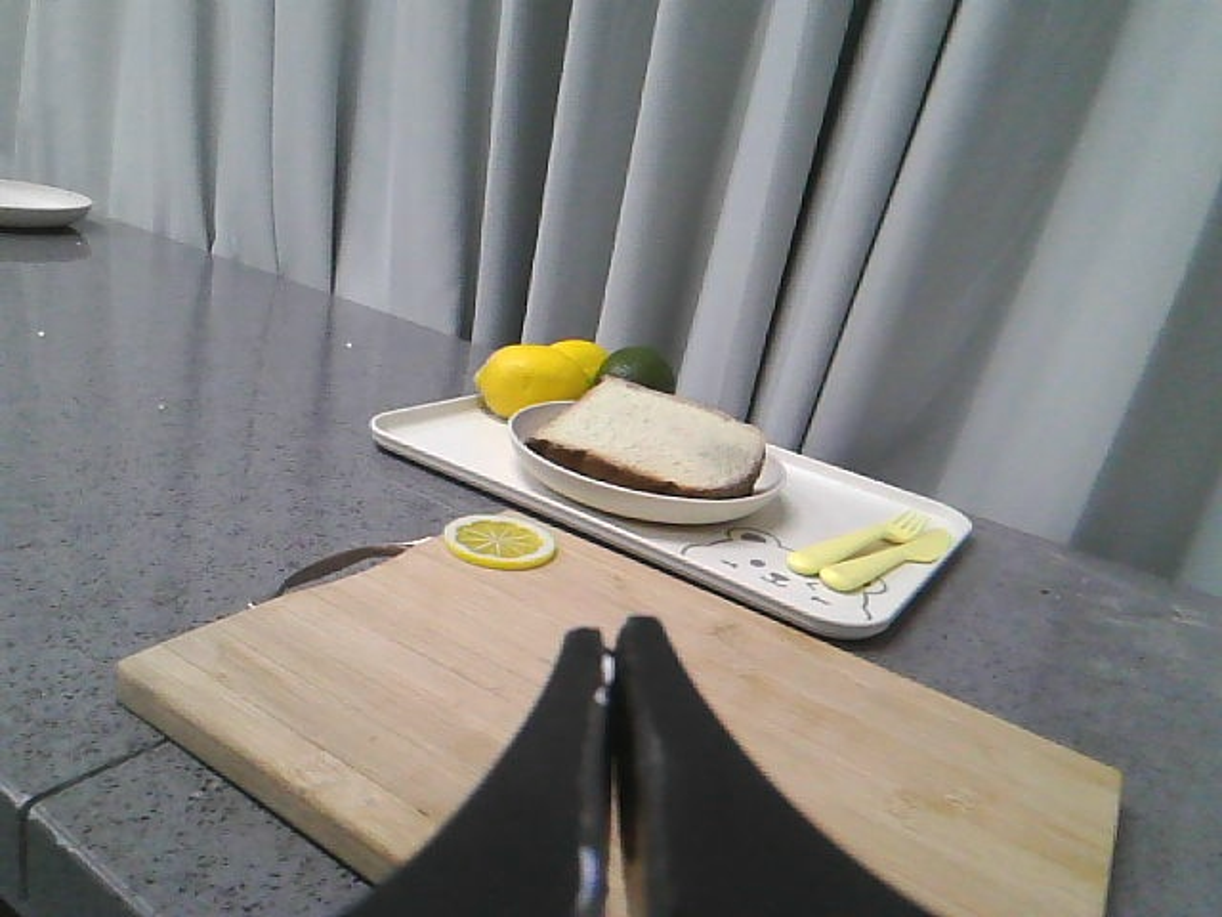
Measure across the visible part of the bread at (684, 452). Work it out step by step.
Real size: about 13.7 cm
Edge pixels: (563, 414), (757, 476)
Size in pixels = sqrt((757 - 563)^2 + (476 - 414)^2) = 204 px
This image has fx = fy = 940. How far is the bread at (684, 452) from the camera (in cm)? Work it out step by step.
Distance from the camera = focal length * real size / size in pixels = 940 * 13.7 / 204 = 63.1 cm
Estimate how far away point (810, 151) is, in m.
0.777
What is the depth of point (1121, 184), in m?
0.688
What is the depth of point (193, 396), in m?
0.682
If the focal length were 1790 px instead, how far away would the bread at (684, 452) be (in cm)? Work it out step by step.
Distance from the camera = focal length * real size / size in pixels = 1790 * 13.7 / 204 = 120.2 cm
